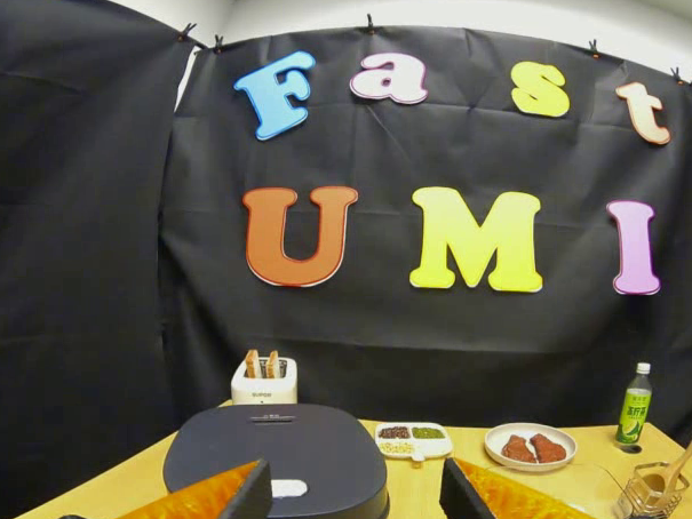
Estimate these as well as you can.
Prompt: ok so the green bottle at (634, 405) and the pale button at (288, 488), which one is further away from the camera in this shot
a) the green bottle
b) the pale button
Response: a)

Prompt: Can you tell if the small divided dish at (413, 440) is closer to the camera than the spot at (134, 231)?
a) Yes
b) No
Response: a)

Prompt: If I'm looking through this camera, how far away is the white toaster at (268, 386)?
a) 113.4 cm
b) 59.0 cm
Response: b)

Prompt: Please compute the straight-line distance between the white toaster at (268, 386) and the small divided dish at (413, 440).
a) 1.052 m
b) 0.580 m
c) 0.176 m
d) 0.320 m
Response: d)

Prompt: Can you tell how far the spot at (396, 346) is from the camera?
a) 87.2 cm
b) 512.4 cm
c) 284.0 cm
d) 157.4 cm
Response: a)

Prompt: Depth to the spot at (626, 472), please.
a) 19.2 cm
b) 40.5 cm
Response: b)

